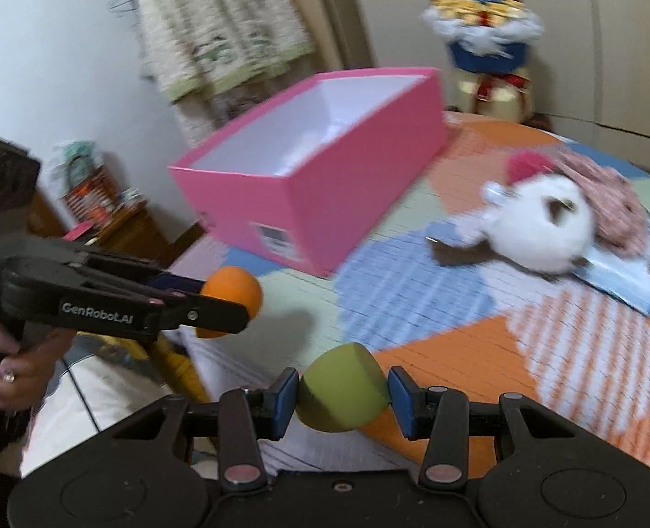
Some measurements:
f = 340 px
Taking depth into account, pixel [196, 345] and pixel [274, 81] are 116.5 centimetres apart.
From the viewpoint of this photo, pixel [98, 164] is 116.8 centimetres away.
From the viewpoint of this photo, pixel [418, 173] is 38.2 centimetres away.
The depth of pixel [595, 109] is 67.3 centimetres.
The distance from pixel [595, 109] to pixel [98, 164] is 178.8 centimetres.
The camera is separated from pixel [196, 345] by 29.0 centimetres.
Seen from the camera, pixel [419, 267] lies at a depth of 28.4 centimetres.
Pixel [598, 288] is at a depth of 20.9 centimetres.
